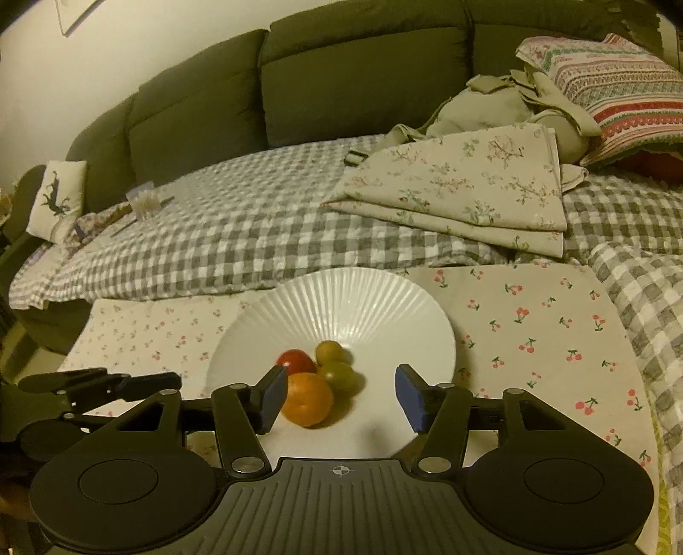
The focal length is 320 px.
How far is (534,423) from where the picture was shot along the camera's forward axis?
7.1 centimetres

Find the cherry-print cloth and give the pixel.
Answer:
(533, 315)

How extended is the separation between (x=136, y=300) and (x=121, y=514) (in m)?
0.549

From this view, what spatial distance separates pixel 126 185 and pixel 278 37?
0.772 m

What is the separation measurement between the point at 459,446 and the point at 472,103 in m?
0.618

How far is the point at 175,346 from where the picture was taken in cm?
36.6

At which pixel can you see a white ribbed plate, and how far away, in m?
[363,294], 0.310 m

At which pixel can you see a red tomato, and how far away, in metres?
(296, 361), 0.258 metres

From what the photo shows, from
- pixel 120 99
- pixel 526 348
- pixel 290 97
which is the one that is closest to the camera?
pixel 526 348

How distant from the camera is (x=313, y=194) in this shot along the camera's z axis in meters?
0.458

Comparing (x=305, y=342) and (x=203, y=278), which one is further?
(x=203, y=278)

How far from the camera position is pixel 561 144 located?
333 mm

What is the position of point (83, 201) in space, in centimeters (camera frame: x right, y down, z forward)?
(-107.8, -39.4, 95.8)

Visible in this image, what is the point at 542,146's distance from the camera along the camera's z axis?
1.111 feet

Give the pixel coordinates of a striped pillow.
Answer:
(619, 85)

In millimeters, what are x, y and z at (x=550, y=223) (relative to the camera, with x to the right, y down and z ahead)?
(226, -79, 286)

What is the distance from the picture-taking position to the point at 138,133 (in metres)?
0.885

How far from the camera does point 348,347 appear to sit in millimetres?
298

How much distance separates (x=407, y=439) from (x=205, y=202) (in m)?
0.547

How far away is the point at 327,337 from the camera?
0.309 m

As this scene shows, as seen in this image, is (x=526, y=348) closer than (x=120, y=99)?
Yes
